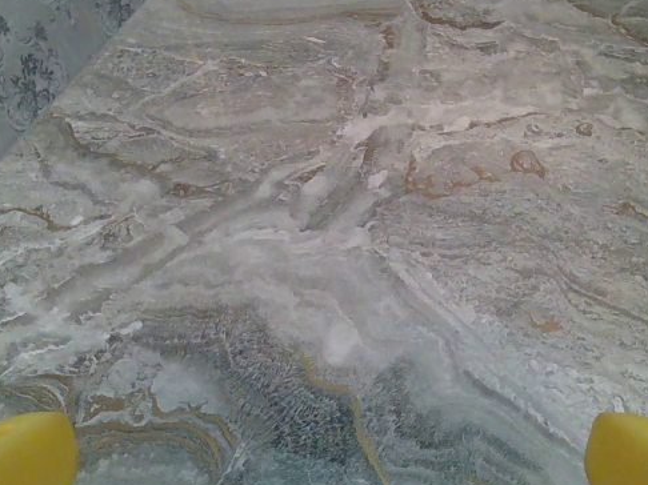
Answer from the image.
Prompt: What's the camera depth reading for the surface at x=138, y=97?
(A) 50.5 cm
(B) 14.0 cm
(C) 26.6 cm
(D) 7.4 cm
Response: C

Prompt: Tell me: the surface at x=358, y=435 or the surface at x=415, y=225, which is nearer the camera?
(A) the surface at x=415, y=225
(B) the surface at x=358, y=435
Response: B

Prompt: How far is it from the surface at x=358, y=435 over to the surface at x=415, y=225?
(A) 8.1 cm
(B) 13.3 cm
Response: A

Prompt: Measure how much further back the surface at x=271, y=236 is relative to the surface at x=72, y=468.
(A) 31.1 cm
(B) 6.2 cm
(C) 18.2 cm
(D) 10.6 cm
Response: D

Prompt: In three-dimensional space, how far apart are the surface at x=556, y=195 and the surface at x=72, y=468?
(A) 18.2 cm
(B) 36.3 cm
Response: A

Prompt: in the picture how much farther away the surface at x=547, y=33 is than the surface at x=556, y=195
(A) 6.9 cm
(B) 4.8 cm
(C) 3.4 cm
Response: A

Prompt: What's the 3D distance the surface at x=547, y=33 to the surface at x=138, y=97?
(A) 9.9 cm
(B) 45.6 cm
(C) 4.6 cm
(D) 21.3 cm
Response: D

